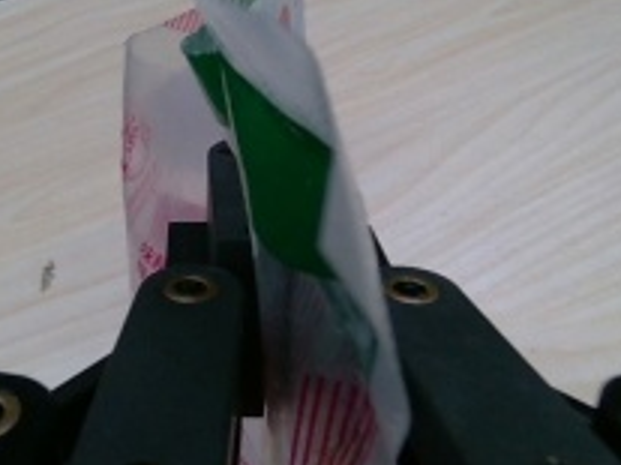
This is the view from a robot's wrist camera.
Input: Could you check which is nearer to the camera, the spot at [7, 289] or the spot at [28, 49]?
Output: Weighing the spot at [7, 289] against the spot at [28, 49] for camera distance, the nearer is the spot at [7, 289].
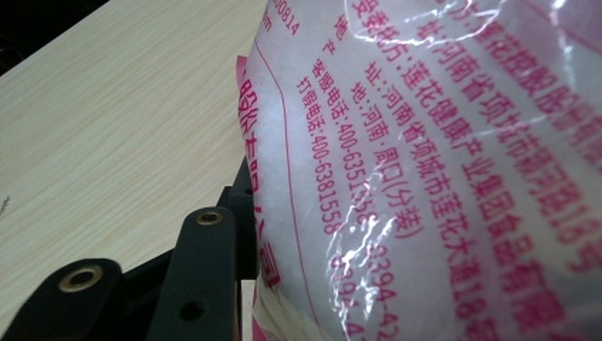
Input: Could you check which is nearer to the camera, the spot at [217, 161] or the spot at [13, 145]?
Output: Weighing the spot at [217, 161] against the spot at [13, 145] for camera distance, the nearer is the spot at [217, 161].
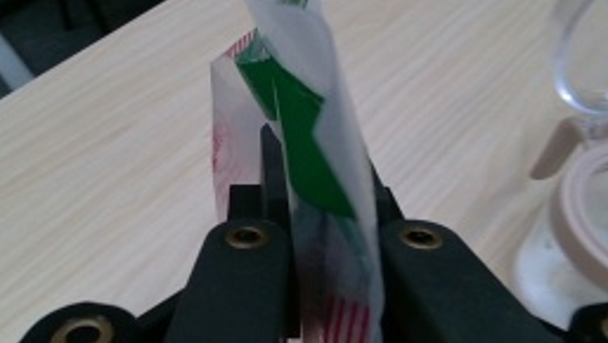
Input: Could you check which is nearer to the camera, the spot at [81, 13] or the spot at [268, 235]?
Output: Weighing the spot at [81, 13] against the spot at [268, 235] for camera distance, the nearer is the spot at [268, 235].
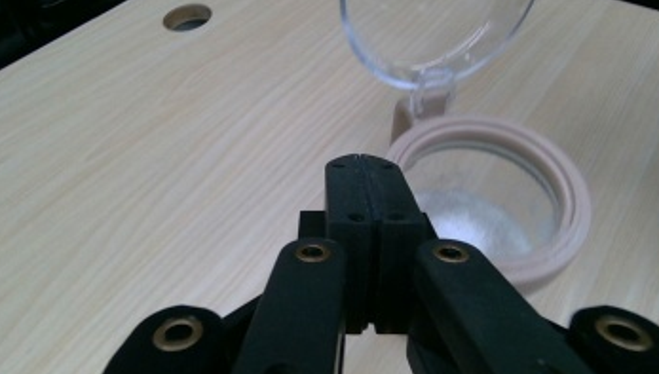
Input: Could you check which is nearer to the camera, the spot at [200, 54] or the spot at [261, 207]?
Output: Weighing the spot at [200, 54] against the spot at [261, 207] for camera distance, the nearer is the spot at [261, 207].
